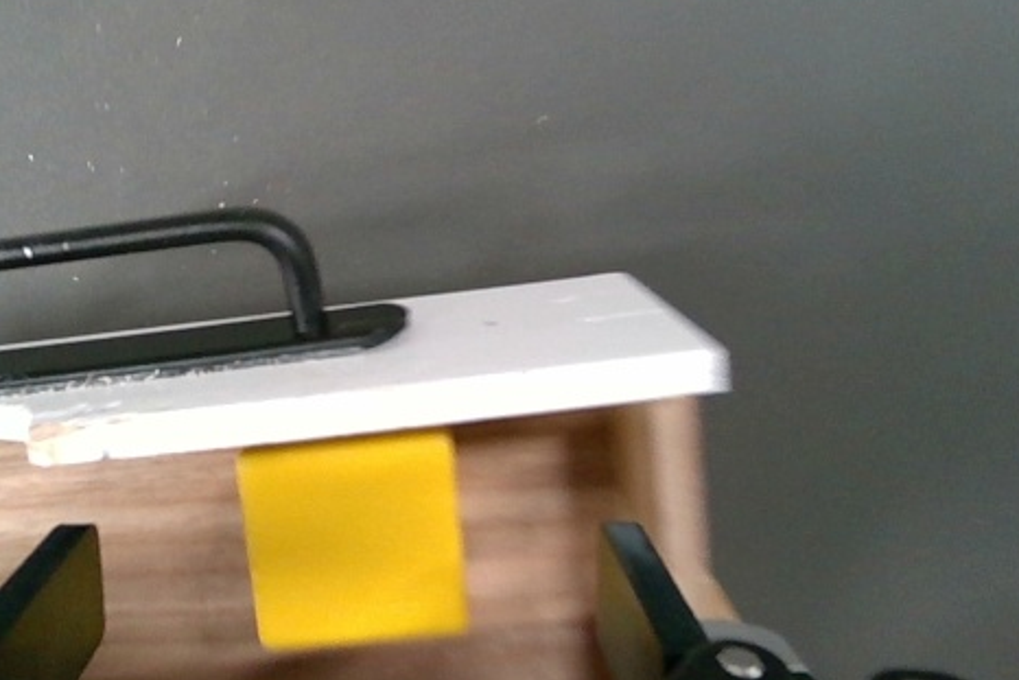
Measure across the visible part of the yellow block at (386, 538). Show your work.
True size ≈ 4.6 cm
Edge pixels: (247, 554), (462, 530)
Size in the image = √((462 - 247)² + (554 - 530)²) = 216 px
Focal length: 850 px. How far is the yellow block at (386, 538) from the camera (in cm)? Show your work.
Depth = focal length · true size / size in the image = 850 · 4.6 / 216 = 18.1 cm
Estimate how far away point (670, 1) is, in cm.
33.3
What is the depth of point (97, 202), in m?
0.34
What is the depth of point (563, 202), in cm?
34.7
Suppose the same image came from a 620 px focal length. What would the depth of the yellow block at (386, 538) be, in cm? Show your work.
Depth = focal length · true size / size in the image = 620 · 4.6 / 216 = 13.2 cm
